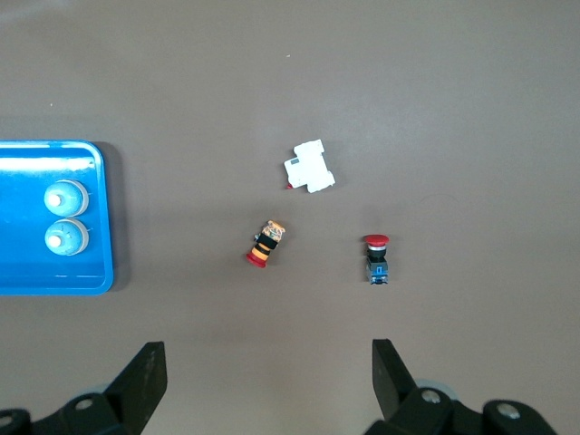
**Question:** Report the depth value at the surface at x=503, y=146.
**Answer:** About 57 centimeters.

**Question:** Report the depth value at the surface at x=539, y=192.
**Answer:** About 58 centimeters.

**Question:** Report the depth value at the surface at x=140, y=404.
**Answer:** About 12 centimeters.

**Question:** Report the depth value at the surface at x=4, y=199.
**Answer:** About 61 centimeters.

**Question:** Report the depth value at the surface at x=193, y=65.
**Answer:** About 57 centimeters.

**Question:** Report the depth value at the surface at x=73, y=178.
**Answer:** About 60 centimeters.

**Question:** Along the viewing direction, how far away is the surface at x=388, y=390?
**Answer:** About 12 centimeters.

